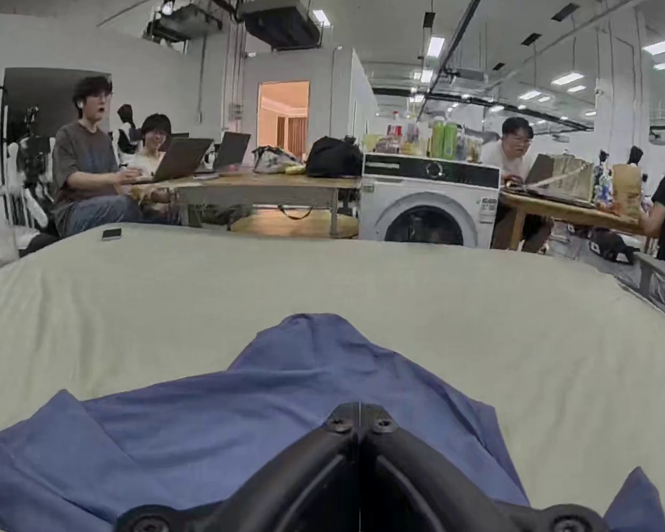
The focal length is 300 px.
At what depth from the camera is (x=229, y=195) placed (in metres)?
1.293

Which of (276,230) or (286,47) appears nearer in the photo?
(276,230)

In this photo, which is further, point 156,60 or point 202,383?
point 156,60

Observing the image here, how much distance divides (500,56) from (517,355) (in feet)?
30.582

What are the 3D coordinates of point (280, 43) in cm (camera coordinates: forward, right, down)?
(485.3, -109.2, -432.6)

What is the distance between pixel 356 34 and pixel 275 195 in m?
7.836

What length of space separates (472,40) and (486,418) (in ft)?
30.089

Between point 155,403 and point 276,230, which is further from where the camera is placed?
point 276,230

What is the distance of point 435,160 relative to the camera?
3.692 feet

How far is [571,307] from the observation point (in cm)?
51.5

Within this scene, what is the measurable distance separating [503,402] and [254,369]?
0.289m

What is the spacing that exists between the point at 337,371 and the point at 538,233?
7.003ft

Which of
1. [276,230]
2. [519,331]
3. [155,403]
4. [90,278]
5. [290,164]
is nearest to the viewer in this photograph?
[155,403]

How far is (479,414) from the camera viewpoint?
0.871 feet

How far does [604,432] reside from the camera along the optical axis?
0.708ft

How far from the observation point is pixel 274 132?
6306 millimetres

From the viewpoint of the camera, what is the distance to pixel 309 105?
5.580 metres

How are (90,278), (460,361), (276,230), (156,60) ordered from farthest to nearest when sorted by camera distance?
1. (156,60)
2. (276,230)
3. (90,278)
4. (460,361)

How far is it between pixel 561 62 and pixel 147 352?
29.012 ft

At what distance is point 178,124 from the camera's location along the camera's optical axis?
4.950 meters

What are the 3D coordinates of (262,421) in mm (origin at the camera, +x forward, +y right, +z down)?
(274, -73, 155)

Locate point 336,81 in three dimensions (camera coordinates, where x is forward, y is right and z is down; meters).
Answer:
(5.359, 0.012, -3.681)

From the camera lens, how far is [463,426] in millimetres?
262
